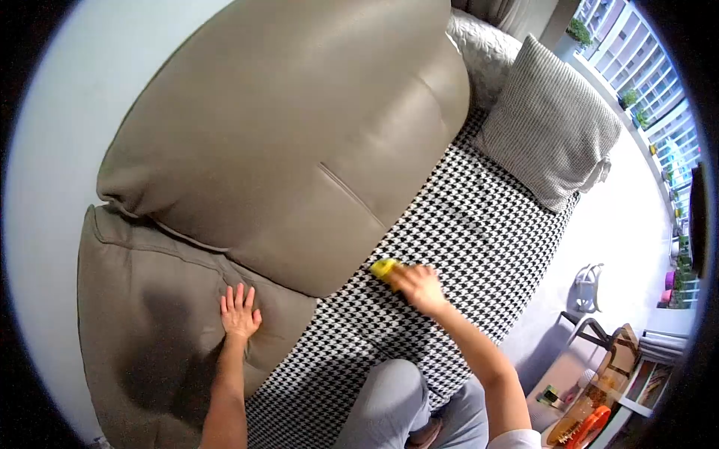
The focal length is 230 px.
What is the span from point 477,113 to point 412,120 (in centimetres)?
36.0

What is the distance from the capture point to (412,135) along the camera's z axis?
45.1 centimetres

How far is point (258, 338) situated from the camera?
1.665 ft

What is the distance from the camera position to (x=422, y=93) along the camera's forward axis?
1.415 feet

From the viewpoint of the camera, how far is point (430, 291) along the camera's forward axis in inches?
18.94

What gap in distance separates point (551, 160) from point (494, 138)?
177 millimetres

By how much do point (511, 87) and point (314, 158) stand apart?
53.3cm

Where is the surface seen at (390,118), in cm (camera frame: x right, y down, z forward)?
(7.0, -20.0, 41.7)

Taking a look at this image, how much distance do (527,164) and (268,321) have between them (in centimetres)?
79.4

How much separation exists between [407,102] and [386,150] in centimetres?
11.7

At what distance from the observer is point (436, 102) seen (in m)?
0.458

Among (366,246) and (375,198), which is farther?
(366,246)

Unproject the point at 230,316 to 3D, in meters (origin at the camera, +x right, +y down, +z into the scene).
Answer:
(-0.301, 0.230, 0.466)

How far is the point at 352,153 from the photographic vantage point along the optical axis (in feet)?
1.355

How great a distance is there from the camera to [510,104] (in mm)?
445

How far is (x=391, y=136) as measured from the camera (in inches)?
16.89

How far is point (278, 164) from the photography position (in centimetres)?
38.9

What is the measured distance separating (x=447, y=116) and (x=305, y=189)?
38.3cm

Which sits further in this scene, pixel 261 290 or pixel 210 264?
pixel 261 290

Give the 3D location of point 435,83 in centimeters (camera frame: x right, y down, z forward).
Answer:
(18.7, -32.1, 44.3)
